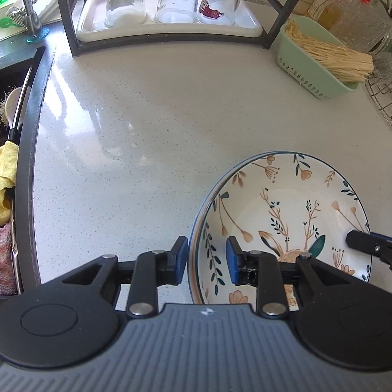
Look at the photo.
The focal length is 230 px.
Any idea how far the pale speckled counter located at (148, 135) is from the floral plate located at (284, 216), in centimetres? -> 15.3 centimetres
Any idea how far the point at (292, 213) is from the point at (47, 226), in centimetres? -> 23.2 centimetres
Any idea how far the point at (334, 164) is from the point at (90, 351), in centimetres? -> 31.4 centimetres
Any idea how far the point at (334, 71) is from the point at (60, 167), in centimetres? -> 36.2 centimetres
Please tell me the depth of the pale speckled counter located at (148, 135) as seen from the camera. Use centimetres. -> 21.9 centimetres
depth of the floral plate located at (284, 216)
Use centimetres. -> 19.4 centimetres
